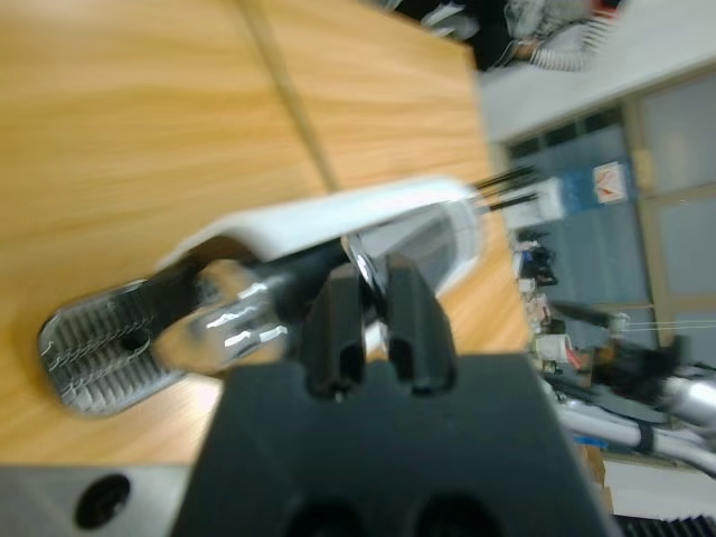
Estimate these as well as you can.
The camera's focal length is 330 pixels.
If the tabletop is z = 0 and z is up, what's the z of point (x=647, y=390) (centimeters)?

31.1

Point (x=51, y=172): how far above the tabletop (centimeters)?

0.0

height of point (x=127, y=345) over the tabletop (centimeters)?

2.5

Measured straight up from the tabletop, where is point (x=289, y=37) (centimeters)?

0.0

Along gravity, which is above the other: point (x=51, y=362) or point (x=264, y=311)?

point (x=264, y=311)

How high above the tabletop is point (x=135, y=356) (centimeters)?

2.5

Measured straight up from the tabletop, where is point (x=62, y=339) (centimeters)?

2.4

